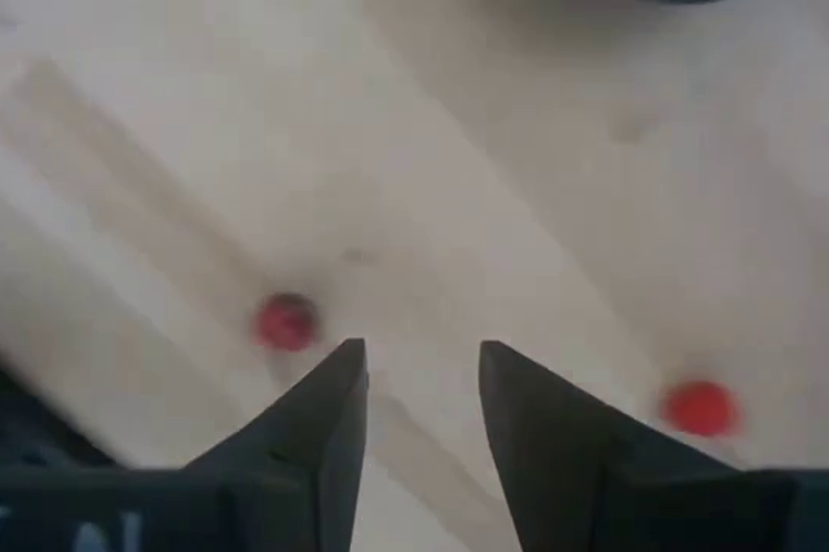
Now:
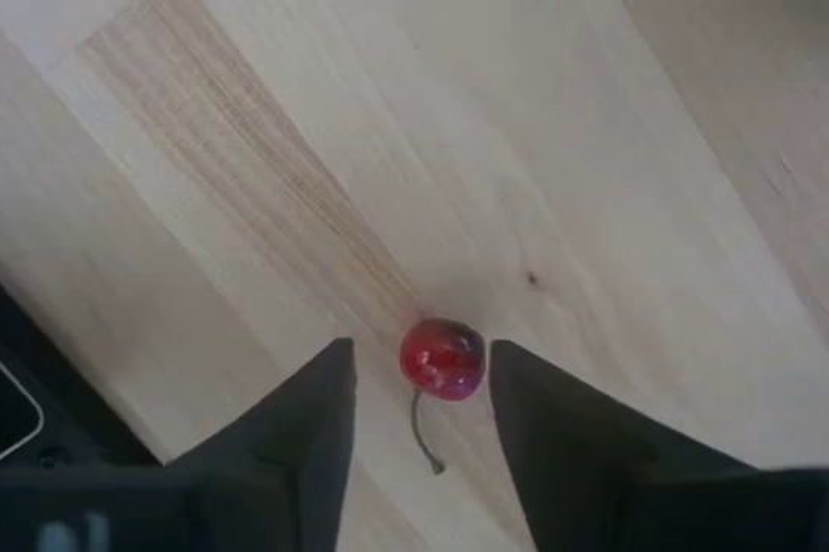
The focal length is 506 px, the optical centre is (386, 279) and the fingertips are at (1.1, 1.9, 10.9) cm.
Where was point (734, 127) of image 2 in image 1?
[493, 130]
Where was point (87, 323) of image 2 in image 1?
[13, 334]
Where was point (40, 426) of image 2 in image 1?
out of view
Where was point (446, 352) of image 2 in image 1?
[293, 317]
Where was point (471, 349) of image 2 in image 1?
[309, 312]
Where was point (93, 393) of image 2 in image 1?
[27, 391]
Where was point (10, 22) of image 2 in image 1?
out of view
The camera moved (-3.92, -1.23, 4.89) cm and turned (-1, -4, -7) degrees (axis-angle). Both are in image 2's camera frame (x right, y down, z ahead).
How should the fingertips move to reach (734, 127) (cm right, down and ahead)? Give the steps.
In image 1: (493, 130)
Lens distortion: small
Corrected for the turn = (493, 130) rotated by (1, 4, 7) degrees = (550, 134)
Shift in x = 550 - 734 = -184 px
Pixels from centre = 550 - 386 = 164 px
Depth = (focal length × move right - pixels from centre × move ahead) / shift = (506 × (-3.92) - 164 × 4.89) / (-184) = (-1983.52 - 801.96) / (-184) = -2785.48 / (-184) = 15.1 cm
Right of the camera = (x - centre x) × depth / focal length = (734 - 386) × 15.1 / 506 = 10.4 cm
Down from the camera = (y - centre y) × depth / focal length = (127 - 279) × 15.1 / 506 = -4.5 cm
From the fingertips = (right, down, depth) - fingertips = (10.4, -4.5, 15.1) - (1.1, 1.9, 10.9) = (9.3, -6.4, 4.2) cm
Between the fingers? no
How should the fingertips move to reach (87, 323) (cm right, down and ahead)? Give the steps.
In image 1: (13, 334)
Lens distortion: small
Corrected for the turn = (13, 334) rotated by (1, 4, 7) degrees = (62, 281)
Shift in y = 281 - 323 = -42 px
Pixels from centre = 281 - 279 = 2 px
Depth = (focal length × move down - pixels from centre × move ahead) / shift = (506 × (-1.23) - 2 × 4.89) / (-42) = (-622.38 - 9.78) / (-42) = -632.16 / (-42) = 15.1 cm
Right of the camera = (x - centre x) × depth / focal length = (87 - 386) × 15.1 / 506 = -8.9 cm
Down from the camera = (y - centre y) × depth / focal length = (323 - 279) × 15.1 / 506 = 1.3 cm
From the fingertips = (right, down, depth) - fingertips = (-8.9, 1.3, 15.1) - (1.1, 1.9, 10.9) = (-10.0, -0.6, 4.2) cm
Between the fingers? no
